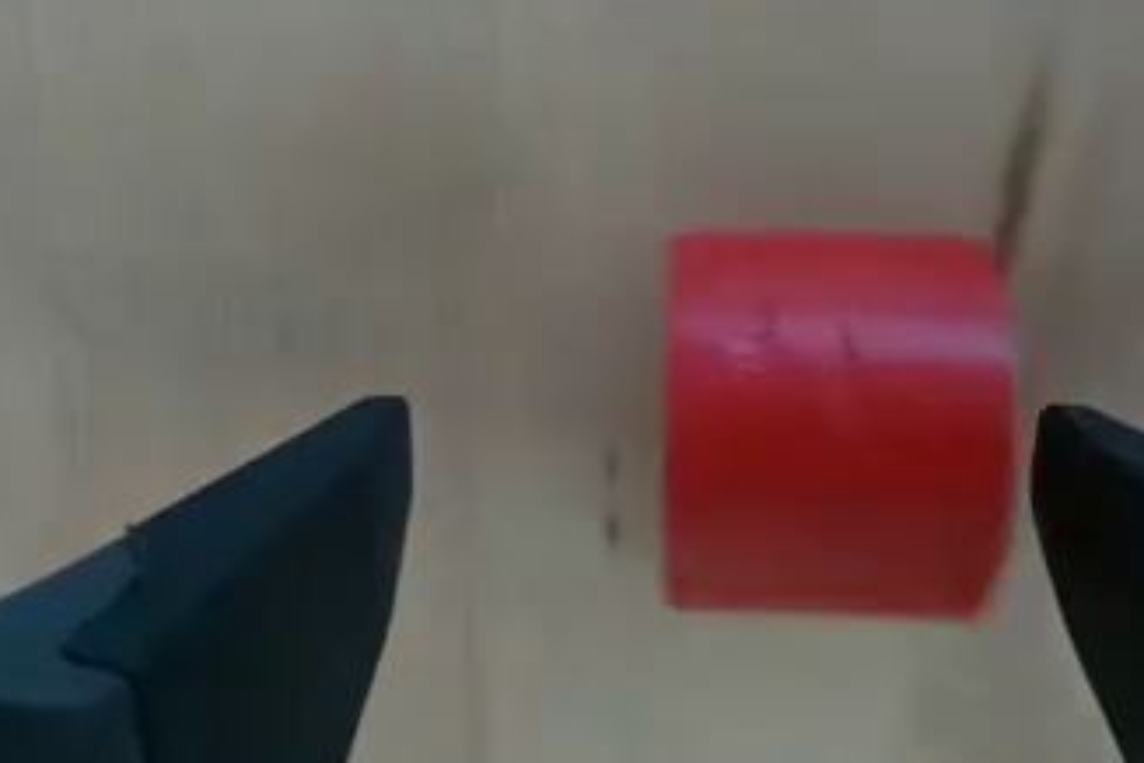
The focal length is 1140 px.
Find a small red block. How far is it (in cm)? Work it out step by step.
Pixel: (837, 428)
Edge pixels: (839, 236), (839, 610)
Apparent size = 610 − 236 = 374 px
Real size ≈ 3.6 cm
Distance from the camera = focal length × real size / apparent size = 1140 × 3.6 / 374 = 11.0 cm
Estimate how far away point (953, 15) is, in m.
0.124
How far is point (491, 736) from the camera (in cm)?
13.9
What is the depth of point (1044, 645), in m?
0.134
